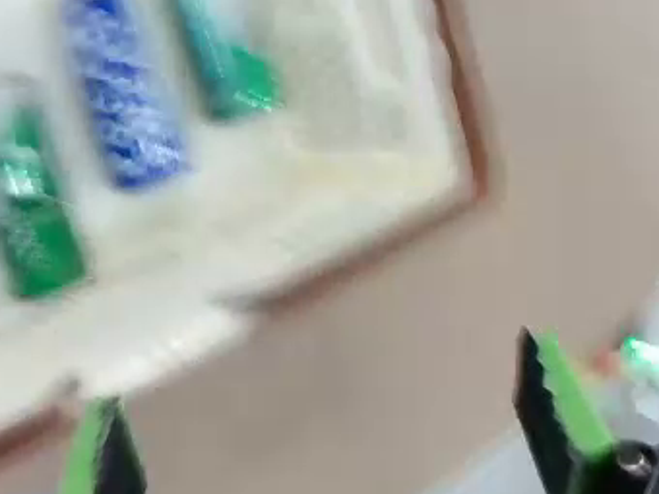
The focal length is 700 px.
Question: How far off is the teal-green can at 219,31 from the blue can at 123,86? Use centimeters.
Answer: 7.9 centimeters.

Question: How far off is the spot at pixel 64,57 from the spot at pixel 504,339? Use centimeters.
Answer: 49.5 centimeters.

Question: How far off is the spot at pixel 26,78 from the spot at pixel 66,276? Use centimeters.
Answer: 13.0 centimeters.

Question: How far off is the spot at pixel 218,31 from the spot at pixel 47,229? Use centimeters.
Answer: 17.9 centimeters.

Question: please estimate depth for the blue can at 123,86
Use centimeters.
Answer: 43.6 centimeters.

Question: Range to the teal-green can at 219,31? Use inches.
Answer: 18.3 inches.

